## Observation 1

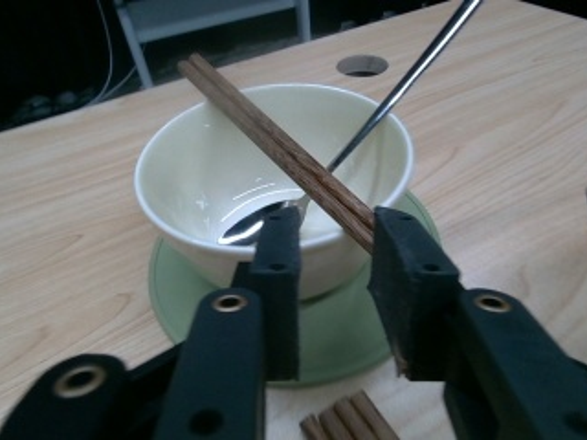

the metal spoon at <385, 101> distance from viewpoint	0.190 meters
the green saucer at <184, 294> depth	0.207 meters
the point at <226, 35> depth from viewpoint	1.917 meters
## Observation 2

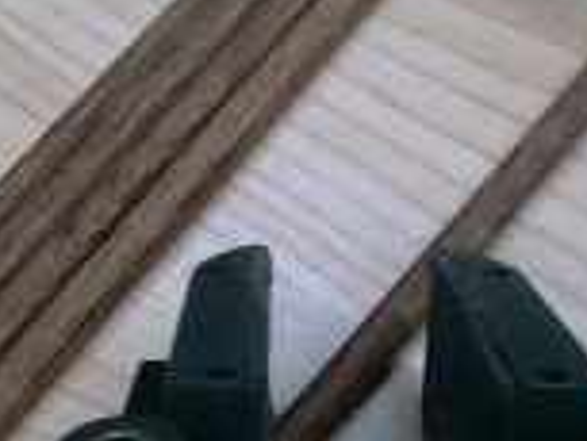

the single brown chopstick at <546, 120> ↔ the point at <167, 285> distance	0.067 meters
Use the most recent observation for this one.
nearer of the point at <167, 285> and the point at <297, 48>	the point at <167, 285>
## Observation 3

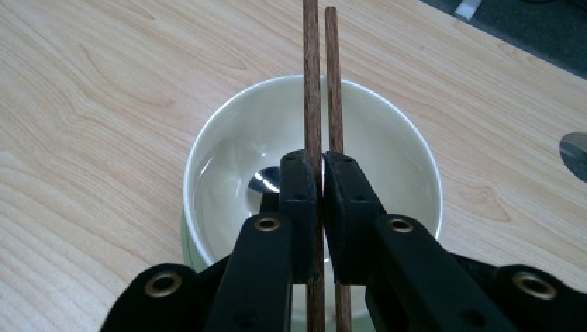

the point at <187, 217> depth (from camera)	0.129 meters
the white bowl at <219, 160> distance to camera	0.165 meters
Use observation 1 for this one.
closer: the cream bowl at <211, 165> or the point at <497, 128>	the cream bowl at <211, 165>
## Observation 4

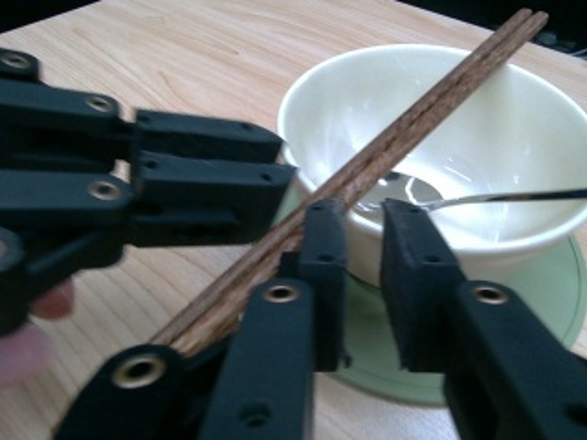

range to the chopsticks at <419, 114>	0.138 meters
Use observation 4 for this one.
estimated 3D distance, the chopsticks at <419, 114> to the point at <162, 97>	0.210 meters
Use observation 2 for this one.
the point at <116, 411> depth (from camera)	0.110 meters
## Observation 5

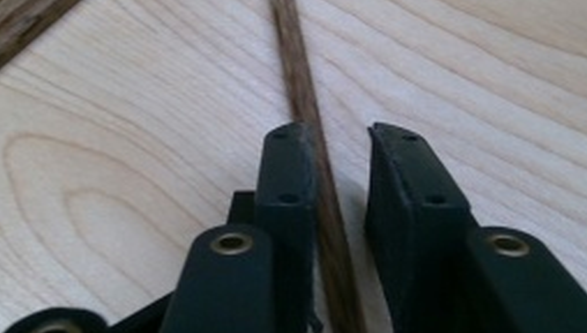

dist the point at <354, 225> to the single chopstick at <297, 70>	0.050 meters
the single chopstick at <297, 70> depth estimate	0.127 meters
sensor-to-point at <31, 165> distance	0.117 meters
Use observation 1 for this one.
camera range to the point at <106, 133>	0.338 meters
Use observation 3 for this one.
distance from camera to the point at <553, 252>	0.212 meters
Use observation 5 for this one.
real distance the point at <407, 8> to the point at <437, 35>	0.012 meters
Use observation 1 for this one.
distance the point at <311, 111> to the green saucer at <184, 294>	0.120 meters
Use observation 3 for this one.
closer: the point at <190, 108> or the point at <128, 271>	the point at <128, 271>
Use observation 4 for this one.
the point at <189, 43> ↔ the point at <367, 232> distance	0.303 meters
